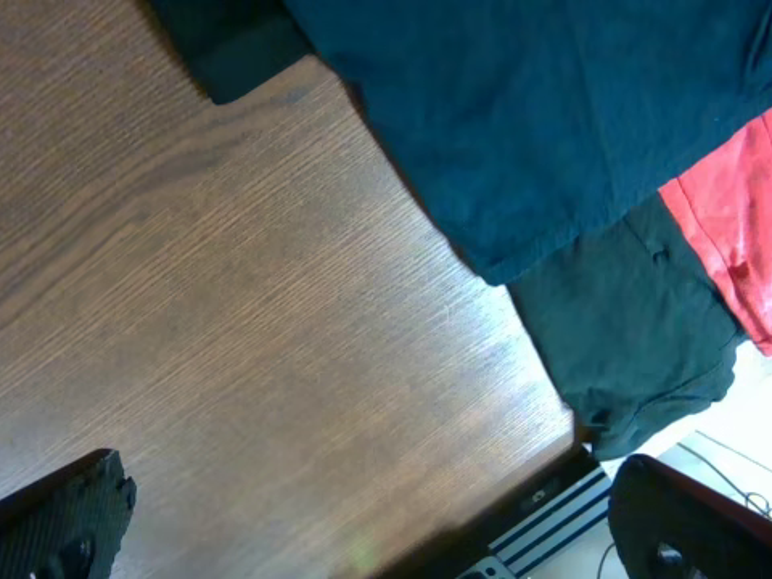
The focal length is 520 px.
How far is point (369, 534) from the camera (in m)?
0.374
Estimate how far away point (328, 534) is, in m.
0.365
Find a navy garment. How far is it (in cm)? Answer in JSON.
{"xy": [546, 103], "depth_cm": 25.9}
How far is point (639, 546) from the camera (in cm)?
8.6
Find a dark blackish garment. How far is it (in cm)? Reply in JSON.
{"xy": [636, 332], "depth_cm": 34.0}
